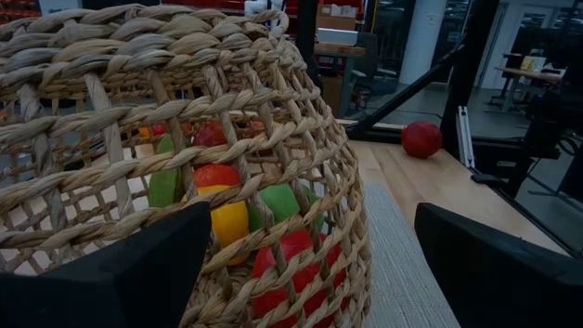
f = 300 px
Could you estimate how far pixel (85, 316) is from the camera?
4.9 cm from the camera.
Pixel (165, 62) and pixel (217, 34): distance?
The distance is about 2.3 cm.
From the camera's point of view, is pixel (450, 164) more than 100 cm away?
no
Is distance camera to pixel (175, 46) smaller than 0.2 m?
yes
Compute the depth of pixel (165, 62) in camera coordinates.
10.8 cm or so.
